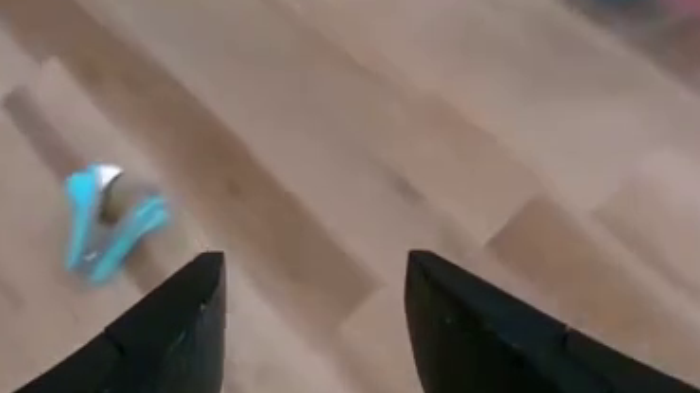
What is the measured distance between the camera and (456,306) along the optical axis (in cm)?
8.7

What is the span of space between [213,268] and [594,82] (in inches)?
10.43

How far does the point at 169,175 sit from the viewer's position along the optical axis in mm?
316

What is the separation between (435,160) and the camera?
307 millimetres

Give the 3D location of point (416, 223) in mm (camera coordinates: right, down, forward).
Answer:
(30, 12, 297)

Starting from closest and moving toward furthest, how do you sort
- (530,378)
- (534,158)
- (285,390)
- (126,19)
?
(530,378) → (285,390) → (534,158) → (126,19)

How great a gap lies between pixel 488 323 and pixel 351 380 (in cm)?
20.7

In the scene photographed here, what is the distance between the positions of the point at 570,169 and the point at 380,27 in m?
0.120

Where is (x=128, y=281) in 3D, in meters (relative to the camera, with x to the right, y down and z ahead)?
(-0.111, 0.043, 0.299)

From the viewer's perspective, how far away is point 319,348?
282 mm

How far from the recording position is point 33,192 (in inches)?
12.58

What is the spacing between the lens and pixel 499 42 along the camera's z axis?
0.324m

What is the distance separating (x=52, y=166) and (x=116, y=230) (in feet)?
0.223

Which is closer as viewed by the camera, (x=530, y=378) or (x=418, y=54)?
(x=530, y=378)

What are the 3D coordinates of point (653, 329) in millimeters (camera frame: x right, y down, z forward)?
(123, 54, 275)

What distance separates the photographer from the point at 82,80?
1.117 ft

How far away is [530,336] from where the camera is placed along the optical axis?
78mm

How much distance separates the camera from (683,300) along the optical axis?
0.911 ft

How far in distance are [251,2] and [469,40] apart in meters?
0.123

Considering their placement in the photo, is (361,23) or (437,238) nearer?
(437,238)

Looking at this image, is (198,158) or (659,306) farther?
(198,158)

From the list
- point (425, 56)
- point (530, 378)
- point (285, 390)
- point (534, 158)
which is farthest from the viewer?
point (425, 56)

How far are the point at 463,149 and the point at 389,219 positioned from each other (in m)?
0.050
